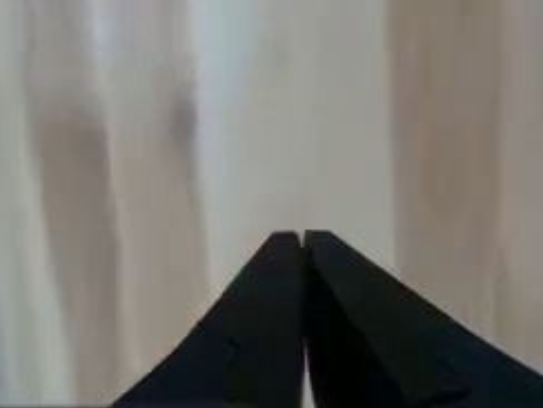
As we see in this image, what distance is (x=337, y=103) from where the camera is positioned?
0.316 meters

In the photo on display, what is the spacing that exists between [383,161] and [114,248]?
5.23 inches

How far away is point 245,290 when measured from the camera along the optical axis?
8.4cm

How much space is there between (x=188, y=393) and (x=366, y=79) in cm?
26.4

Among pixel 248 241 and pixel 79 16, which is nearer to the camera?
pixel 79 16

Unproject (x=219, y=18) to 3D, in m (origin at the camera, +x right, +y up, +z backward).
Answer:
(-0.023, 0.081, -0.310)

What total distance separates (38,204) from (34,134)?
0.034 meters

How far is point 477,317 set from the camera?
1.114ft

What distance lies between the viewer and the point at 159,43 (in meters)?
0.315

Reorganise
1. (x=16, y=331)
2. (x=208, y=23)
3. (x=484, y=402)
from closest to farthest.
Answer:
(x=484, y=402) < (x=208, y=23) < (x=16, y=331)

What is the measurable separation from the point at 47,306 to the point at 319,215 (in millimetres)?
142

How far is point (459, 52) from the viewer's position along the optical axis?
0.306 meters

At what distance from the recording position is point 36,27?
31.7 centimetres

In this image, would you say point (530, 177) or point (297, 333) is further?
point (530, 177)

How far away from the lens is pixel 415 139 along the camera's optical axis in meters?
0.318

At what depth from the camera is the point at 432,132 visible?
31.7 cm

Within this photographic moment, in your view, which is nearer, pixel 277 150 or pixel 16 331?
pixel 277 150

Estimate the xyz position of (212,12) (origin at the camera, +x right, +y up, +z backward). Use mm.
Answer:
(-26, 84, -309)

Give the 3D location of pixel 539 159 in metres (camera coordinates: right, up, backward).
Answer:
(0.115, 0.020, -0.316)

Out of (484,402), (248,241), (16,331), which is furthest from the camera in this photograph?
(16,331)

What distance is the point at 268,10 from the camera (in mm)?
307

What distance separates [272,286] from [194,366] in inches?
0.83

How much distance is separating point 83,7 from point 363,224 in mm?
159
